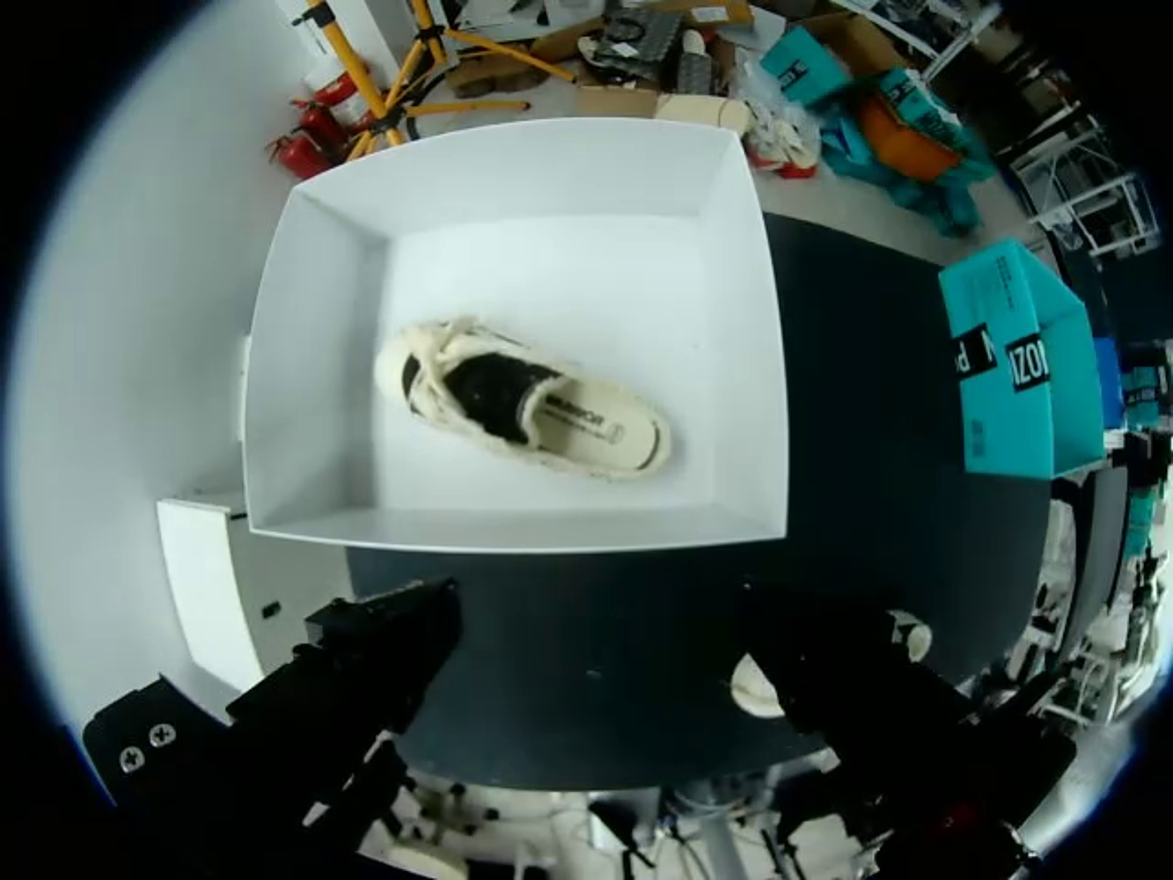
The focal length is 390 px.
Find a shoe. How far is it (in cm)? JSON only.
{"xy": [473, 384], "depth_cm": 28.2}
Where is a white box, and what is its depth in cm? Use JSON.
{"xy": [600, 239], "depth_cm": 33.9}
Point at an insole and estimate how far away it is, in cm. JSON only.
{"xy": [589, 422], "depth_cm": 31.3}
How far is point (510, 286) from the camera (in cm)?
33.8
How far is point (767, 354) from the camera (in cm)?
22.3
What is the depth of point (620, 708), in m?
0.346
